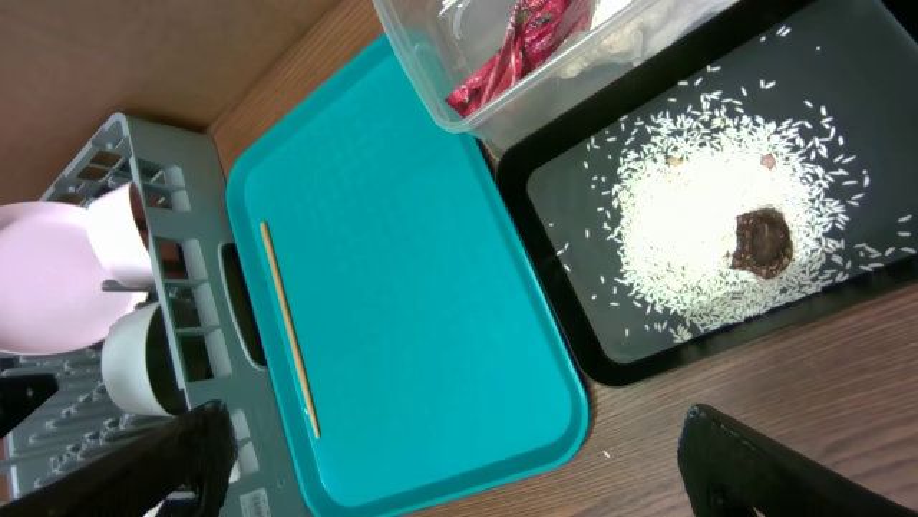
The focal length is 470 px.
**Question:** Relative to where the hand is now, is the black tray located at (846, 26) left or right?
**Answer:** right

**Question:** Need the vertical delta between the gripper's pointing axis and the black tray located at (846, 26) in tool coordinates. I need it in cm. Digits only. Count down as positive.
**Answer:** -8

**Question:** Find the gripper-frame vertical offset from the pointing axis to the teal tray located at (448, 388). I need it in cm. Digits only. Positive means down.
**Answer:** 20

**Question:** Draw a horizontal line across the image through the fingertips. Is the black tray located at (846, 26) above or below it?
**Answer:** above

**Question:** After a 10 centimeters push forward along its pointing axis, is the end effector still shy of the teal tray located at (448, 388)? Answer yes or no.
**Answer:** yes

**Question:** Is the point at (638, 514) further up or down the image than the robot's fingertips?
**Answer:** down

